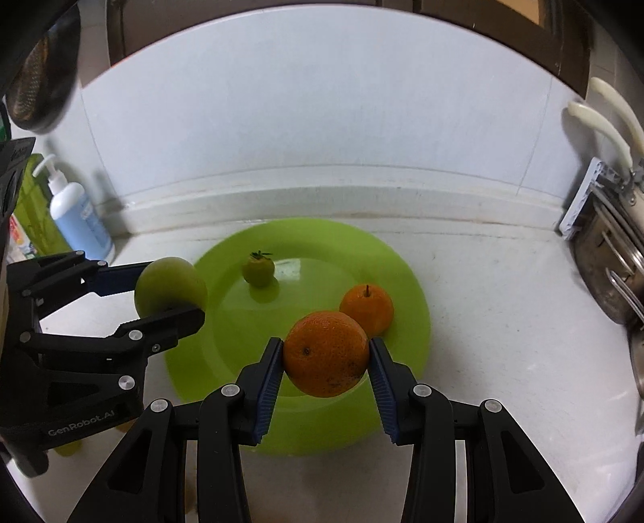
[request] If the small green fruit at x=168, y=284 were pushed toward the right edge of the photo, would it get horizontally farther from the small orange at x=325, y=355?
(A) no (B) yes
[reply] (A)
[request] Sweeping the gripper from the image's right edge toward its left edge, which object does it meet first, the small green fruit at x=168, y=284 or the small orange at x=325, y=355?
(A) the small orange (B) the small green fruit
[reply] (A)
